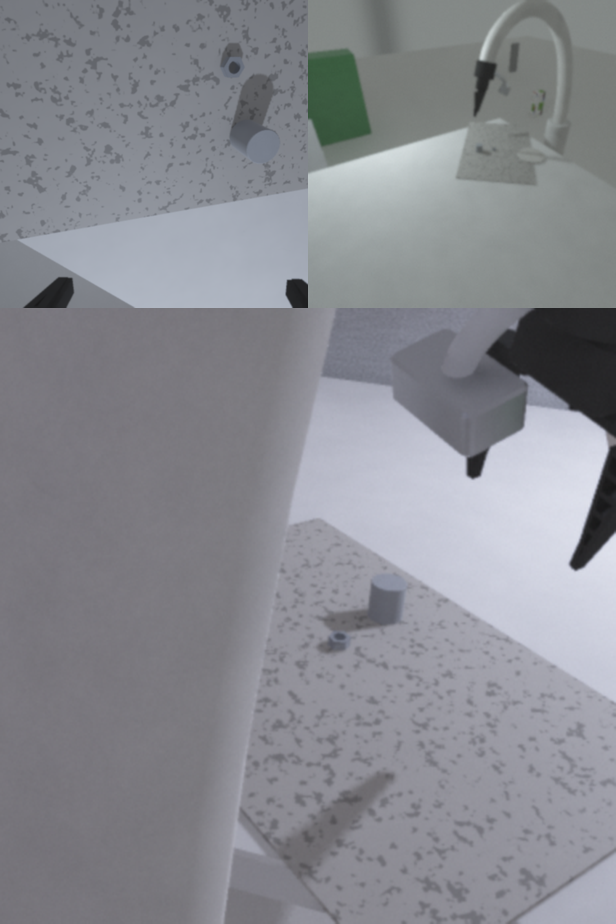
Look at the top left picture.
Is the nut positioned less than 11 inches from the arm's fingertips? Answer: yes
